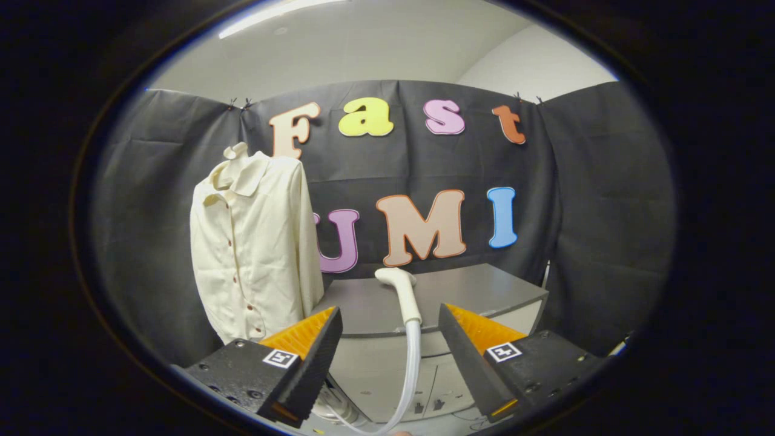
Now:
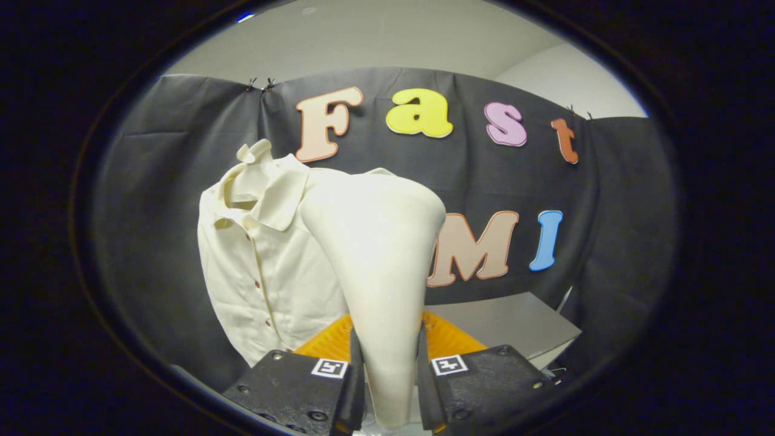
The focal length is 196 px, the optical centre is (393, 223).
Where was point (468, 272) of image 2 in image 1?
[424, 251]
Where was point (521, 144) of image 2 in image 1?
[459, 132]
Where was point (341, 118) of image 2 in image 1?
[304, 128]
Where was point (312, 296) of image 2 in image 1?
[265, 244]
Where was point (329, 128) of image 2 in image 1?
[294, 138]
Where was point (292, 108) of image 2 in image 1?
[265, 124]
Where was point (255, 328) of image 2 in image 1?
[226, 291]
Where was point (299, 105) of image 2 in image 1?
[271, 121]
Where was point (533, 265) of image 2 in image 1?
[493, 242]
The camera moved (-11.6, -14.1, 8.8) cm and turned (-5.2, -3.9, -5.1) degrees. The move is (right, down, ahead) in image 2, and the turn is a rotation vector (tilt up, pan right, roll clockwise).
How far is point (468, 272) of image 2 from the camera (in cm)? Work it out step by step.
Match in image 1: (424, 251)
Lens distortion: too large to triangulate
Depth by eye ≈ 66.2 cm
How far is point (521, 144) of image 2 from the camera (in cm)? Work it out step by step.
Match in image 1: (459, 132)
Lens distortion: too large to triangulate
Depth by eye ≈ 58.4 cm
